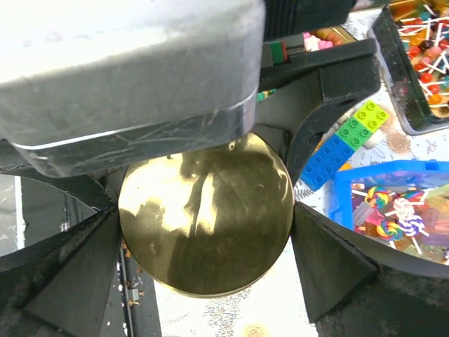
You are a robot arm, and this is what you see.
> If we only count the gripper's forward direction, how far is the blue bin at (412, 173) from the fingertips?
About 4.1 inches along the axis.
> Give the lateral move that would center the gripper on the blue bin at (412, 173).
Around 7.9 inches right.
